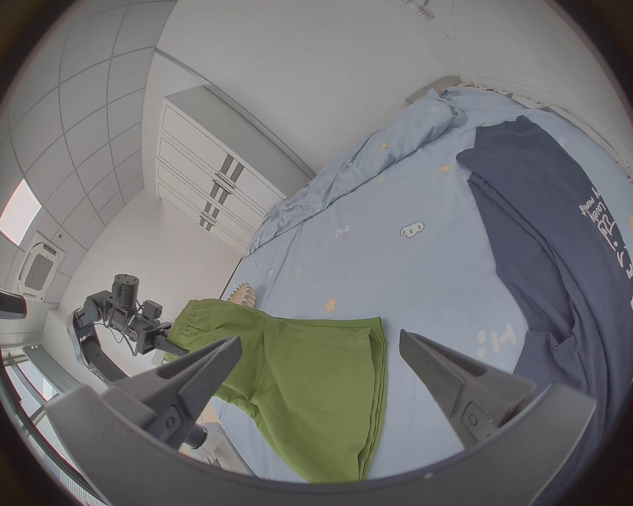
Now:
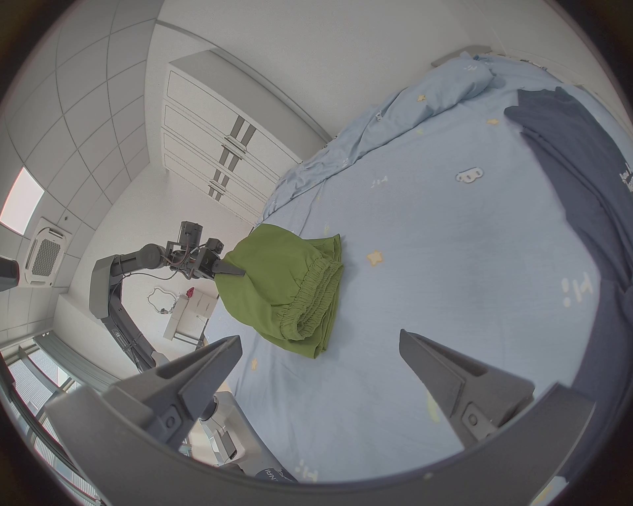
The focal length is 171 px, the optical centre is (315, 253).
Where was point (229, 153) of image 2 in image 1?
[220, 188]
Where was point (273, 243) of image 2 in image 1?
moved
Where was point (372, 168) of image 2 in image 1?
[339, 216]
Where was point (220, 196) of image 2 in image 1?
[211, 227]
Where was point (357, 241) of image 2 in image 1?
[319, 288]
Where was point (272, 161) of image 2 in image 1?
[259, 197]
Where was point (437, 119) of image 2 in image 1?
[398, 166]
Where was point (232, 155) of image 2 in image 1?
[222, 190]
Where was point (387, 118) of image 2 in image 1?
[355, 166]
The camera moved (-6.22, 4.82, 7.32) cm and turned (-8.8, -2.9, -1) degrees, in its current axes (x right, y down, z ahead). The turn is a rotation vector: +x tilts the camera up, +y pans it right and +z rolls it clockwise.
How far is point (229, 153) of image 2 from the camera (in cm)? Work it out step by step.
Match in image 1: (220, 188)
Lens distortion: too large to triangulate
Depth: about 142.2 cm
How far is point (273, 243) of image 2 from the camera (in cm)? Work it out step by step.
Match in image 1: it moved, so can't triangulate
Depth: about 38.6 cm
